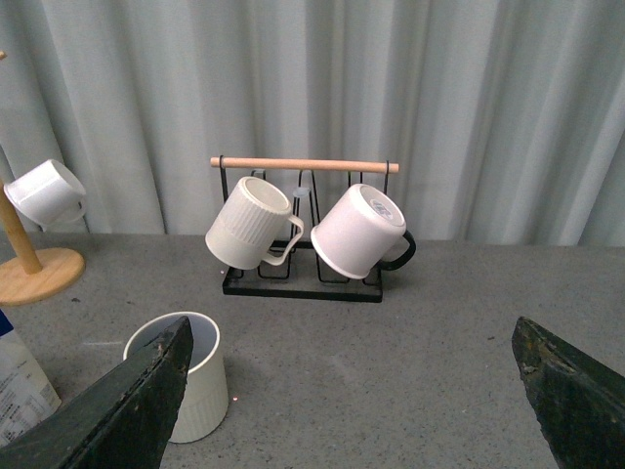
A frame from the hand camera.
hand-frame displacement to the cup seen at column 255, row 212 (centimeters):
left: 7.8, down: 13.4, forward: 33.9
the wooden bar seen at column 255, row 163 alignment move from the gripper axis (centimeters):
left: 8.7, down: 10.3
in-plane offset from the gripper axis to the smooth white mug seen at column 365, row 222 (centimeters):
right: 5.1, down: 13.7
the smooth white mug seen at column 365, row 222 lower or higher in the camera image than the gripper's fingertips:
higher
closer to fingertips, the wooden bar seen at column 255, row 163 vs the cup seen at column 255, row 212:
cup
